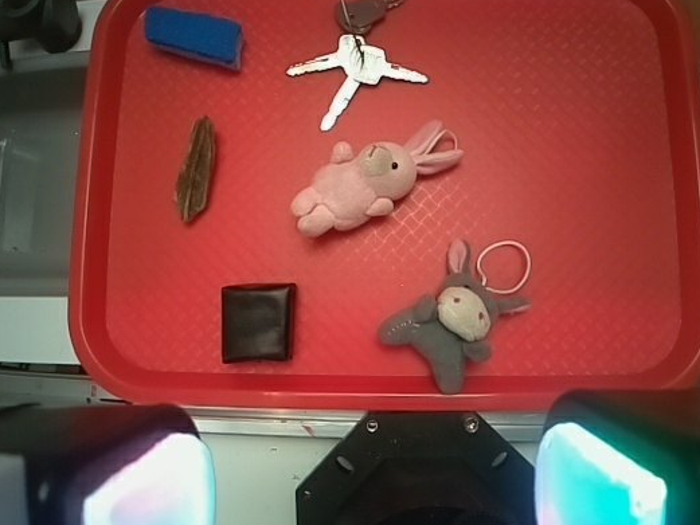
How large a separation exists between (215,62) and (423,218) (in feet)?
0.582

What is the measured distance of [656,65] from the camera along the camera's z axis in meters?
0.297

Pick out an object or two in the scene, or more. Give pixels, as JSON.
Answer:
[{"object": "black angular mount", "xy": [417, 501]}]

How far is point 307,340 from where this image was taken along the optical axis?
28.7 cm

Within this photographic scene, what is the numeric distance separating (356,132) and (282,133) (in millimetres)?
50

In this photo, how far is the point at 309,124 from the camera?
302 millimetres

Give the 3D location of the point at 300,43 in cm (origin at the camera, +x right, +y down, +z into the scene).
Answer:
(-3.5, -15.3, 30.9)

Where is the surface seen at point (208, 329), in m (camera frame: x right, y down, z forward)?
(-0.093, 0.044, 0.292)

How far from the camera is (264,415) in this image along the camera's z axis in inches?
11.21

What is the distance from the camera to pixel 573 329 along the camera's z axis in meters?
0.280

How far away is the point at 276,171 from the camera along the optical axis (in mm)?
300

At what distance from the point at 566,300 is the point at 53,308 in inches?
13.80

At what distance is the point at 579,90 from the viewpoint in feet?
0.975

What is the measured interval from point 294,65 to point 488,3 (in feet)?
0.473

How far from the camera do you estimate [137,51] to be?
12.41 inches
